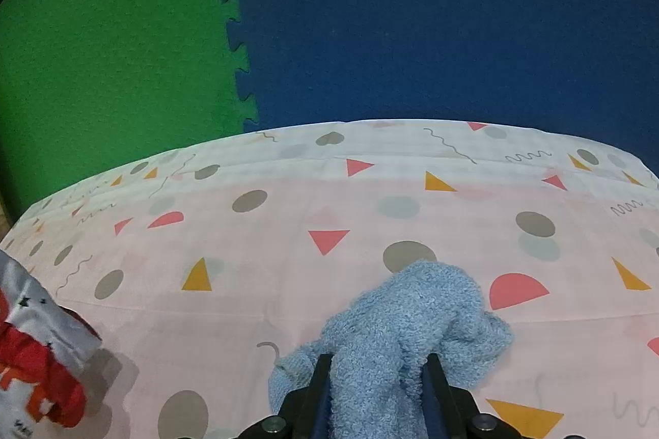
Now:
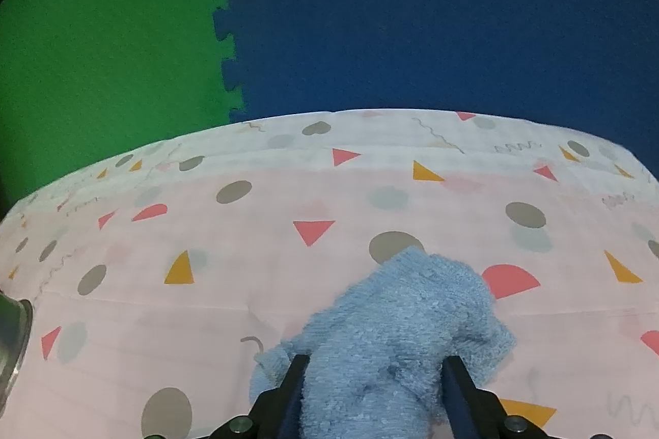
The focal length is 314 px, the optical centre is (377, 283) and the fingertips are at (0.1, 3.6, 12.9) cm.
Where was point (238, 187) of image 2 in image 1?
[253, 196]
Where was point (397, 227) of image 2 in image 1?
[410, 237]
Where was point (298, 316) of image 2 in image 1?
[313, 321]
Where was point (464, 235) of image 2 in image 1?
[474, 244]
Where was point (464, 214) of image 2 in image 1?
[474, 223]
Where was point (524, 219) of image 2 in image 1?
[534, 228]
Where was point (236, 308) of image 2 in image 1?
[252, 315]
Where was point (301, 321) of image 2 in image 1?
[318, 326]
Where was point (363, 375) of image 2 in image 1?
[390, 375]
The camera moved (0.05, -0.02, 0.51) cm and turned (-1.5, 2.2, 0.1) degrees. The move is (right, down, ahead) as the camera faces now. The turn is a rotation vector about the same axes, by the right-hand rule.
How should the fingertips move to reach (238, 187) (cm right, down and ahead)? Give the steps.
In image 1: (253, 196)
Lens distortion: too large to triangulate
Depth ≈ 23.1 cm
Right of the camera ≈ -11.5 cm
Down from the camera ≈ -7.9 cm
From the fingertips = (right, down, depth) - fingertips = (-11.5, -7.9, 23.1) - (0.1, 3.6, 12.9) = (-11.6, -11.5, 10.2) cm
Between the fingers? no
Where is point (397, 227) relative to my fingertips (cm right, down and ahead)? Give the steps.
In image 1: (410, 237)
Lens distortion: small
With the camera's turn undone = (410, 237) rotated by (1.5, -2.2, -0.1) degrees = (398, 229)
Shift in y = 229 - 227 = 2 px, too small to triangulate
Depth ≈ 19.4 cm
Right of the camera = (x - centre x) × depth / focal length = (397 - 377) × 19.4 / 314 = 1.2 cm
Down from the camera = (y - centre y) × depth / focal length = (227 - 283) × 19.4 / 314 = -3.5 cm
From the fingertips = (right, down, depth) - fingertips = (1.2, -3.5, 19.4) - (0.1, 3.6, 12.9) = (1.1, -7.1, 6.5) cm
Between the fingers? no
